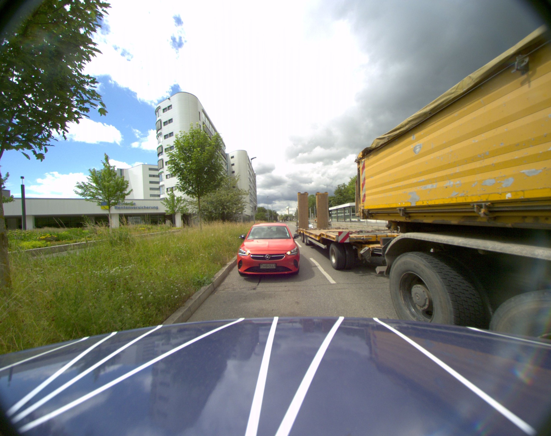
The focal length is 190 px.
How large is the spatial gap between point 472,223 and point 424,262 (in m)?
1.49

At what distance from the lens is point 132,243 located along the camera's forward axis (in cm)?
628

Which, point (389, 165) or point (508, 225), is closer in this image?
point (508, 225)

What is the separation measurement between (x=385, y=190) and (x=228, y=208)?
57.9 feet

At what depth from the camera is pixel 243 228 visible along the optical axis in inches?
608

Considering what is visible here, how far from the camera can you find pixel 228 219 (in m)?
21.2

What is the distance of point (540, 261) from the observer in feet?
4.40

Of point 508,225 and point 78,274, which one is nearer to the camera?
point 508,225

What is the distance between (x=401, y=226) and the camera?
2406 mm

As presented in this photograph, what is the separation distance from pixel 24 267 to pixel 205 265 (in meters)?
4.55

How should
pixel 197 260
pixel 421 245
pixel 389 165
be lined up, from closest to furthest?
pixel 389 165
pixel 421 245
pixel 197 260

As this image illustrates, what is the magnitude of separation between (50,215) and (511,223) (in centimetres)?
4741

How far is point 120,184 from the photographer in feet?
51.9

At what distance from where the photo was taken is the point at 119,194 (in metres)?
16.6

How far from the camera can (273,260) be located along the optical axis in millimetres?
4844

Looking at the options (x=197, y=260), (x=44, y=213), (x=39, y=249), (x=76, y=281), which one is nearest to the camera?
(x=76, y=281)

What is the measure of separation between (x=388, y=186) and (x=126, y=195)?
20.1 metres

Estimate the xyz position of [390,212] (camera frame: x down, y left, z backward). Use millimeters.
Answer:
(-105, -1540, -2623)

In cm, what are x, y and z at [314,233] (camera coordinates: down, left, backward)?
(69, -190, -977)

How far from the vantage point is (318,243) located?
734 centimetres

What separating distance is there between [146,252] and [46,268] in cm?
210

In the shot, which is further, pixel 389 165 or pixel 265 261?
pixel 265 261

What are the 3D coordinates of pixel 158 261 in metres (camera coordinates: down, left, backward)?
(1.23, 3.52, -5.75)
